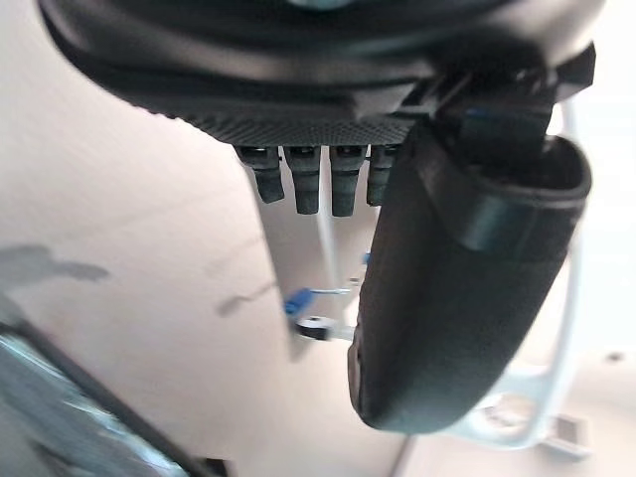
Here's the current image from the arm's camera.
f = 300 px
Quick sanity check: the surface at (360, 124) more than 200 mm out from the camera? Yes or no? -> no
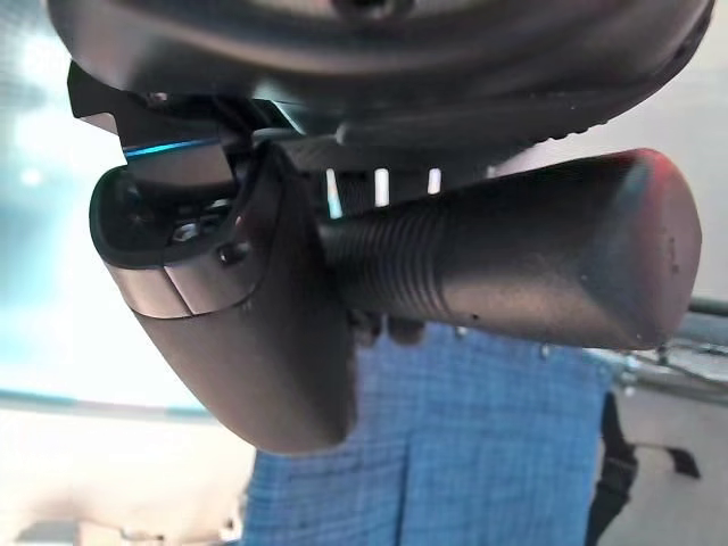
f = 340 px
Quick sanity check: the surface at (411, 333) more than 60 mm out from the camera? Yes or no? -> yes
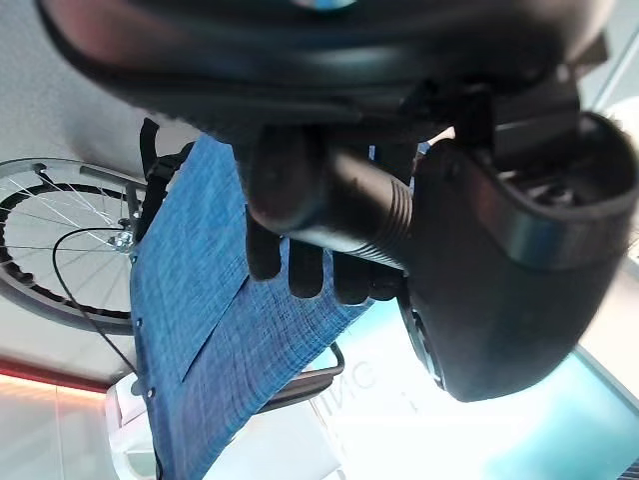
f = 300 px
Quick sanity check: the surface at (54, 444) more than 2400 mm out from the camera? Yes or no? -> no
